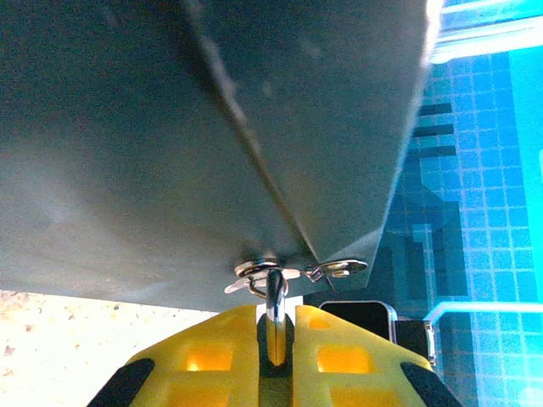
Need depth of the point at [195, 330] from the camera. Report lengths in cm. 7.4 centimeters.
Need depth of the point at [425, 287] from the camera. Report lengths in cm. 61.6 centimeters.
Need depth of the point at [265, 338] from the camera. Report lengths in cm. 7.4 centimeters.
